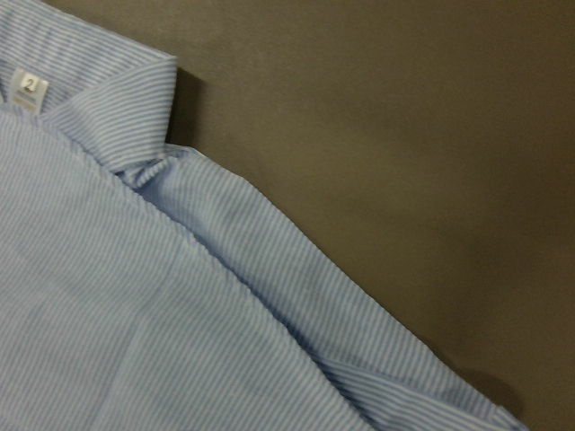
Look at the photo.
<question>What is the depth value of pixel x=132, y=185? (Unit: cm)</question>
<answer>About 19.0 cm from the camera.</answer>
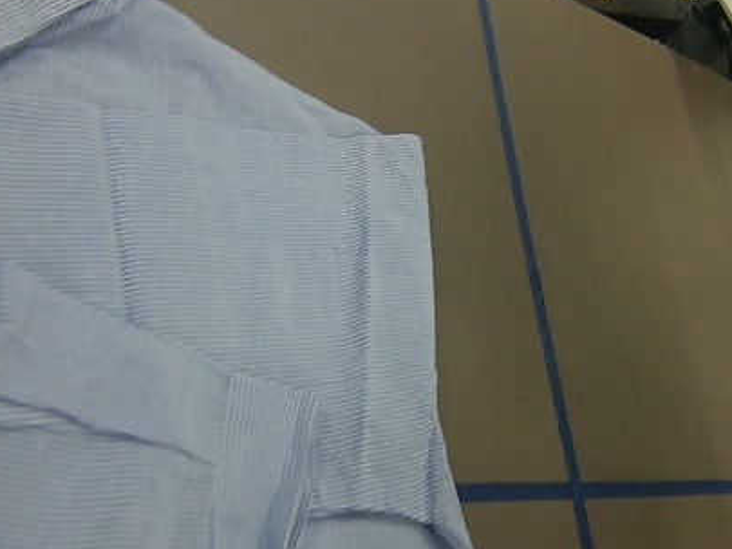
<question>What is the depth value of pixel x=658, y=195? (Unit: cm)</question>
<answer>About 62.5 cm from the camera.</answer>
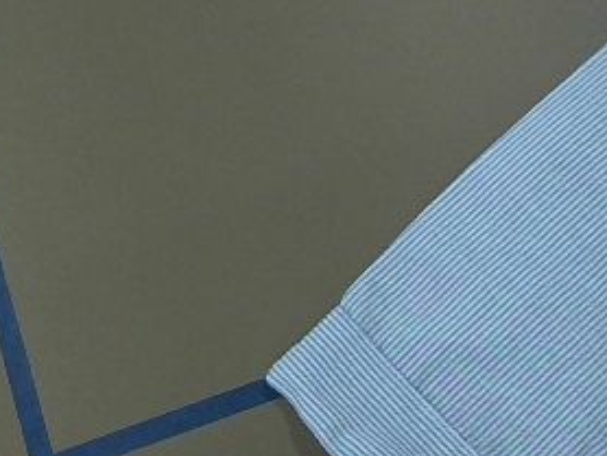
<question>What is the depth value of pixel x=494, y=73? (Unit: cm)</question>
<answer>About 45.8 cm from the camera.</answer>
